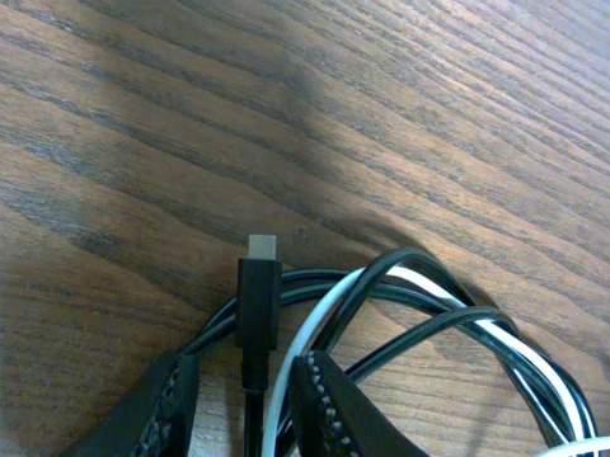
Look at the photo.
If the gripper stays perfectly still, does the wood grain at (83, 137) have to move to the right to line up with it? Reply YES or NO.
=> YES
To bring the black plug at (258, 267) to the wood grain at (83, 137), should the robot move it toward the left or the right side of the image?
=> left
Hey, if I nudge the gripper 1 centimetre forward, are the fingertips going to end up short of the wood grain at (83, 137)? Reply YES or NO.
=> YES
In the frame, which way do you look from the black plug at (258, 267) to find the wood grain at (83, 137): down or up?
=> up
